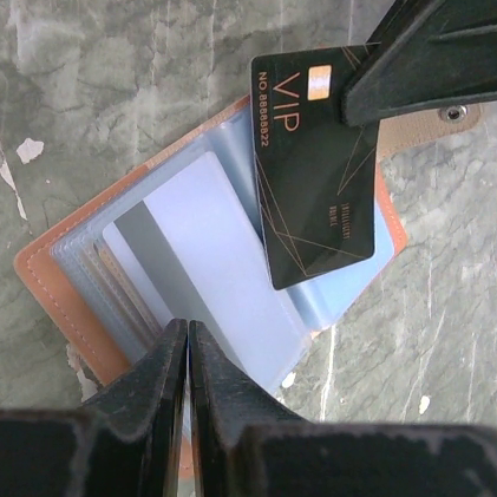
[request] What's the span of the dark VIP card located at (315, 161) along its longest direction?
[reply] 8.5 cm
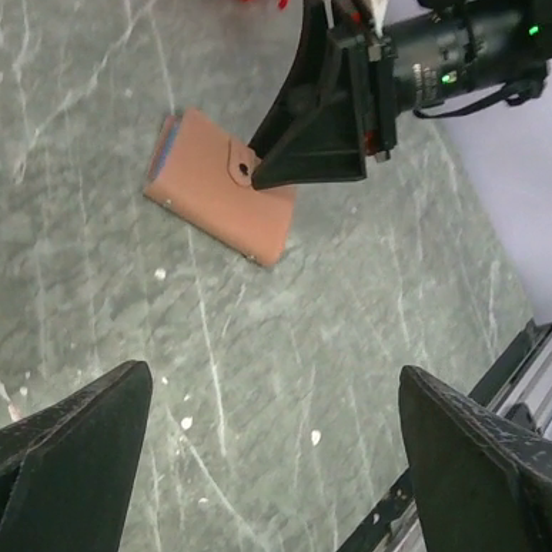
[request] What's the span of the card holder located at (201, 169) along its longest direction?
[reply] 11.3 cm
